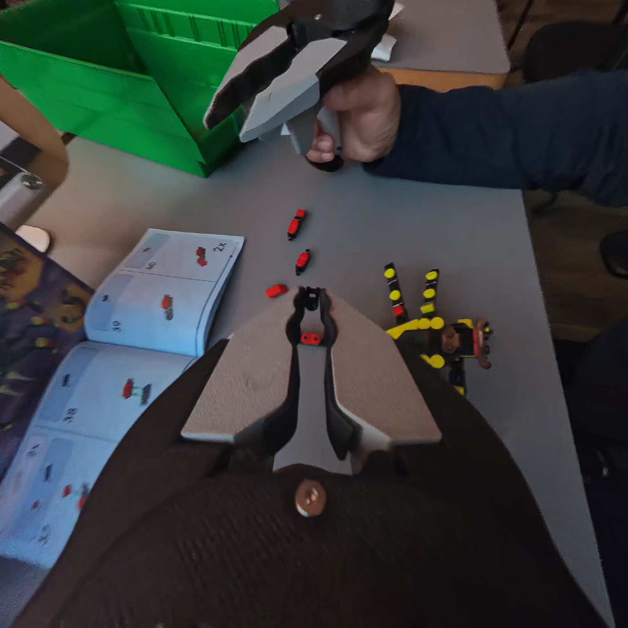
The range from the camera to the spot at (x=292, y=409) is 7.3 cm.
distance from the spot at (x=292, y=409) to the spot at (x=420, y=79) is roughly 50.7 cm
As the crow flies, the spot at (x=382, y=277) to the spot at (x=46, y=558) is 29.9 cm.
